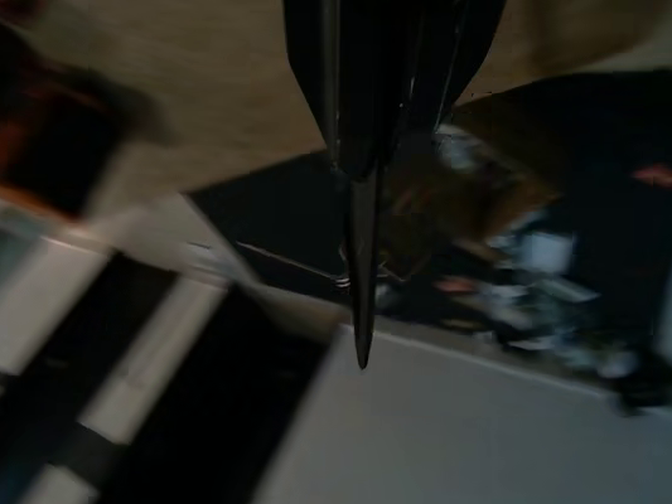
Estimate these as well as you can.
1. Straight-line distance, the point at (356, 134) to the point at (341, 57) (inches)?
0.5 in
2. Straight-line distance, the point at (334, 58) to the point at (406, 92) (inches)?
0.6 in
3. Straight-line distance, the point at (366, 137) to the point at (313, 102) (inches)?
0.4 in
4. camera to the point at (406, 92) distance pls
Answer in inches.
3.1 in
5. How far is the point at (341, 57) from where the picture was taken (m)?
0.070 m
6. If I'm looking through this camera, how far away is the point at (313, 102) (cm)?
7.8 cm
